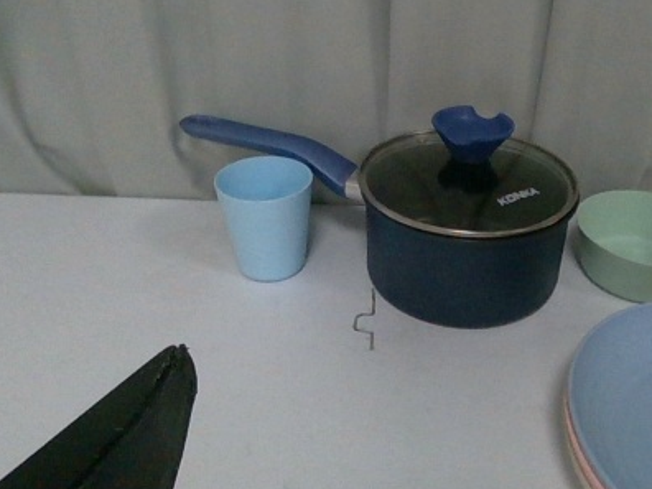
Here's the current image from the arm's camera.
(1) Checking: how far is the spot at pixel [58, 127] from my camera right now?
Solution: 24.7 inches
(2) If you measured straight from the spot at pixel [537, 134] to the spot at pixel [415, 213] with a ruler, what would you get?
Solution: 7.0 inches
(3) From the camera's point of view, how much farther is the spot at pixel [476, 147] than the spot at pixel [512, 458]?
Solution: 2.9 inches
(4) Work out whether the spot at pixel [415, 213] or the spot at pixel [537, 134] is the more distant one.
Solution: the spot at pixel [537, 134]
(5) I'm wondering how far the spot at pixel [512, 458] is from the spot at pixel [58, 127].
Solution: 19.3 inches
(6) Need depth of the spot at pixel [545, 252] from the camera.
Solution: 18.4 inches
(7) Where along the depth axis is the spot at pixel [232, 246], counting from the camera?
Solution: 21.5 inches
